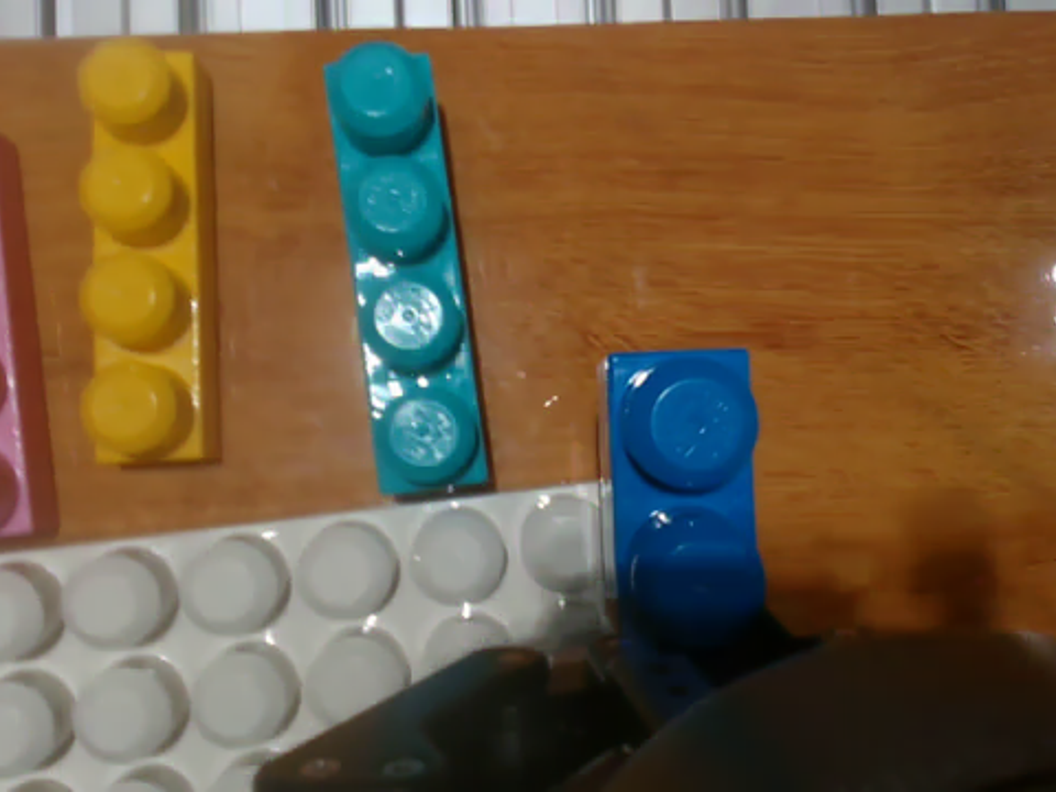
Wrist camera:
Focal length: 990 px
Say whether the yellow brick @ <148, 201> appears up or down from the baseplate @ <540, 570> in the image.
Up.

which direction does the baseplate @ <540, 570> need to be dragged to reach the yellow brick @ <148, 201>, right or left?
Left.

